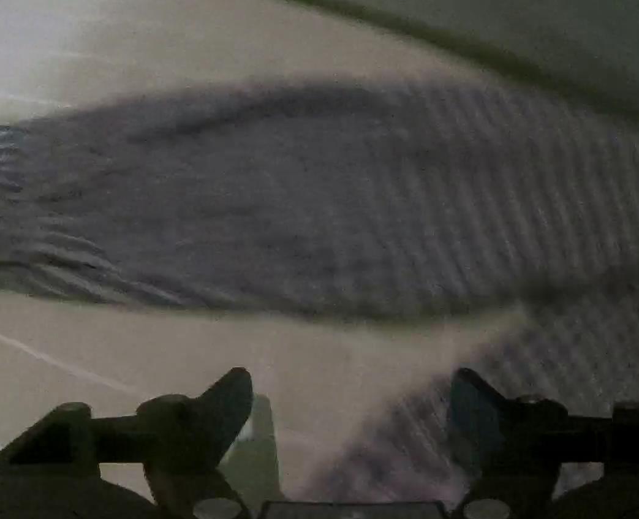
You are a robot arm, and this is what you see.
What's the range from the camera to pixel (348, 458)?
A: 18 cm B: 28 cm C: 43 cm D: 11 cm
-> A
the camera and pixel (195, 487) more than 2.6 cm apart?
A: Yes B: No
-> A
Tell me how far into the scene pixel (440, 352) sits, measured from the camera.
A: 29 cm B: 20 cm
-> B
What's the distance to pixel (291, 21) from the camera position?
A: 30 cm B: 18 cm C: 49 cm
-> A
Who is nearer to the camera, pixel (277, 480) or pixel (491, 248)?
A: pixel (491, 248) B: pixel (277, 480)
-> B
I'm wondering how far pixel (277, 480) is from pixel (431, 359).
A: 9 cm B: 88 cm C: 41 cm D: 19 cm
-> A
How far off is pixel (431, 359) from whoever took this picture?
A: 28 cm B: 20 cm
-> B
